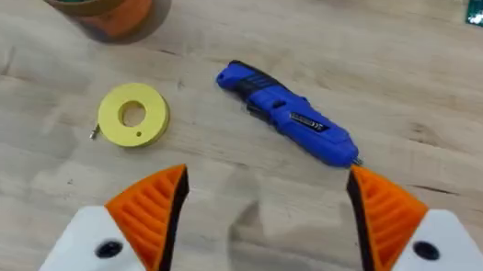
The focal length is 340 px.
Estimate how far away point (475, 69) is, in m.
0.477
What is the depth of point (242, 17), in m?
0.492
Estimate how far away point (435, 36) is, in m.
0.487
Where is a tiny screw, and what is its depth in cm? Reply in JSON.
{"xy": [95, 132], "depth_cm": 45.5}
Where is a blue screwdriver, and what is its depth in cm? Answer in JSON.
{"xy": [287, 115], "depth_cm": 41.9}
